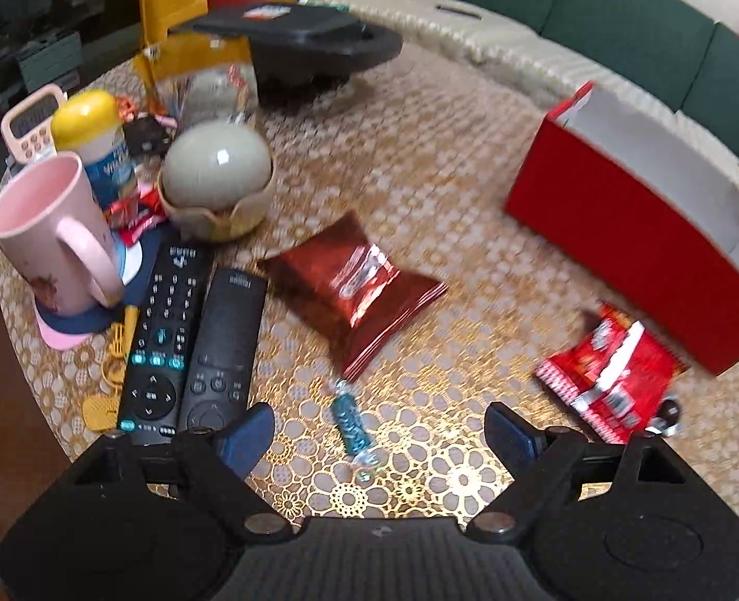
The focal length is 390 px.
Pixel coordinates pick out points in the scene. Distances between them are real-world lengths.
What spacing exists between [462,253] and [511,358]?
9.7 cm

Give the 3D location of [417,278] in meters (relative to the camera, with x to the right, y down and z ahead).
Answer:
(0.030, -0.014, 0.248)

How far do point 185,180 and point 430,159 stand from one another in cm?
24.9

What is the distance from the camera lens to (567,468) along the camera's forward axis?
7.5 cm

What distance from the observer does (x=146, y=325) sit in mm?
217

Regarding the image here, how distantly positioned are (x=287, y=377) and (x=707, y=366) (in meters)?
0.38

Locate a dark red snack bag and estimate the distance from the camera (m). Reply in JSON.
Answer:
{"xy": [356, 285], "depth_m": 0.229}

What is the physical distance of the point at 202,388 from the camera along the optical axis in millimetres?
200

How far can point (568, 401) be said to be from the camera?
9.05 inches

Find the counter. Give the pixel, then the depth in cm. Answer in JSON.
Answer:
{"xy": [437, 139], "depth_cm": 41.2}

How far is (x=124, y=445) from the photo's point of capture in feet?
0.26

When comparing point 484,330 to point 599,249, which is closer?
point 484,330

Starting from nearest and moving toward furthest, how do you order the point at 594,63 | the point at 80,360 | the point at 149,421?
the point at 149,421
the point at 80,360
the point at 594,63

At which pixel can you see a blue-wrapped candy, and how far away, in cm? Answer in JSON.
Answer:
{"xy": [351, 427], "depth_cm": 21.1}

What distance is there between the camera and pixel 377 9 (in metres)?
1.03

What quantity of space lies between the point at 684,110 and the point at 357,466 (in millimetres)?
1680

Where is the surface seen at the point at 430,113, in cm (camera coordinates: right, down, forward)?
(7.5, -23.6, 44.9)

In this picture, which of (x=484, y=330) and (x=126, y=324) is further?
(x=484, y=330)

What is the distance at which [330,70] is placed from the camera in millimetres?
346

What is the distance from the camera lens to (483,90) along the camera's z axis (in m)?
0.52

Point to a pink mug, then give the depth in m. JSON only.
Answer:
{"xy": [53, 238], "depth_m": 0.178}
